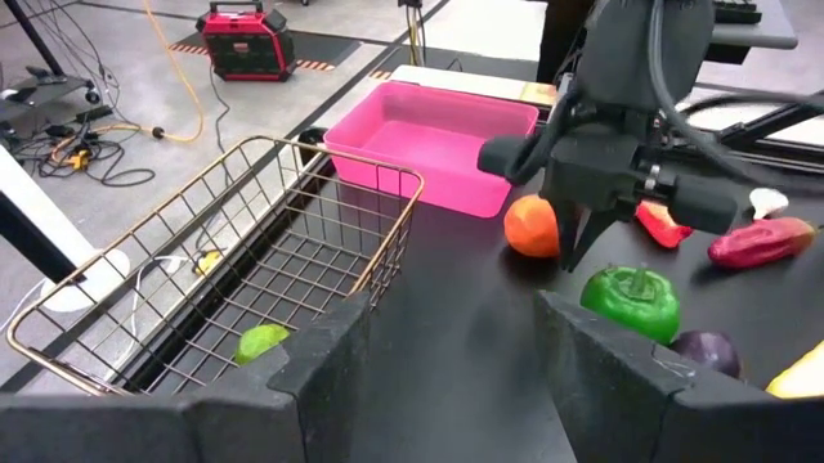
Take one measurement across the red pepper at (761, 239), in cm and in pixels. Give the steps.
Actual size ~ 4.5 cm
Edges: (756, 222), (768, 261)
Size in pixels = sqrt((768 - 756)**2 + (261 - 222)**2) = 41 px
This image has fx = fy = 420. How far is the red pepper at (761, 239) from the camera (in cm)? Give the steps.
Depth = focal length * actual size / size in pixels = 420 * 4.5 / 41 = 46.1 cm
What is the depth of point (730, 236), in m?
0.457
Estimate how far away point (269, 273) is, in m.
0.484
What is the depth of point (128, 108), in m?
2.682
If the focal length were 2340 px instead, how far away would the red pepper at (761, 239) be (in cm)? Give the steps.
Depth = focal length * actual size / size in pixels = 2340 * 4.5 / 41 = 256.8 cm
